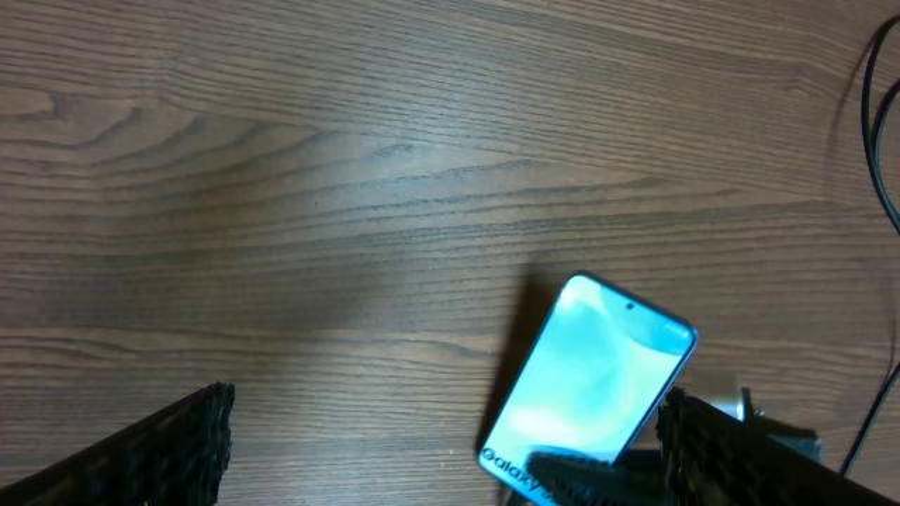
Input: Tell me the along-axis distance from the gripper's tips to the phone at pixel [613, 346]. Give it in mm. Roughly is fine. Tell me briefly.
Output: Approx. 140 mm.
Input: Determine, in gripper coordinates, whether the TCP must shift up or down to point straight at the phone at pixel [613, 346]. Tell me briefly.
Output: Move down.
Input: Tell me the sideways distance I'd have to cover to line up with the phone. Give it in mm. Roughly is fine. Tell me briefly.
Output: Around 93 mm right.
